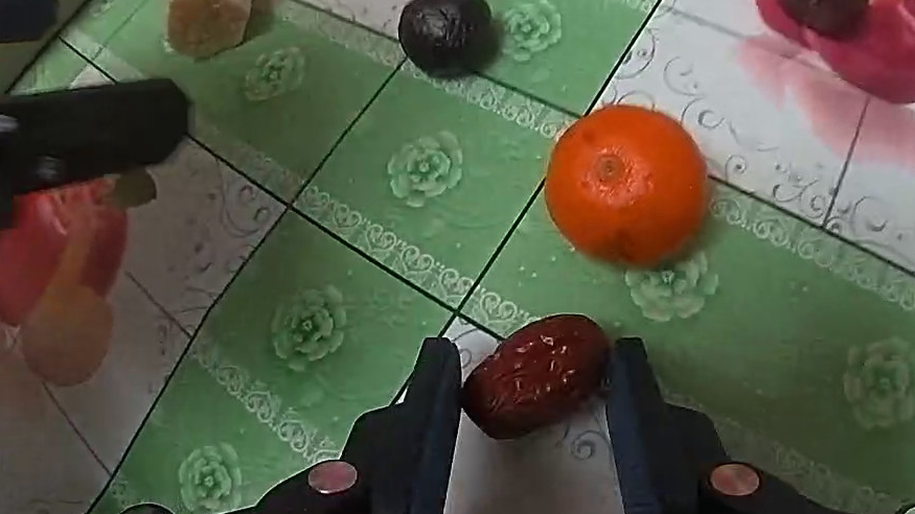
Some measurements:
Query: will need to grip the date, how wide is it
Use centimeters. Reply in plain English.
Result: Maybe 2.0 centimetres.
Query: Tell me the actual length of the date. Use centimeters. Reply in plain English.
Result: close to 3.1 centimetres
Query: What's the range from the camera to the date? Use centimeters. Reply in plain English.
Result: It's about 11.8 centimetres away.
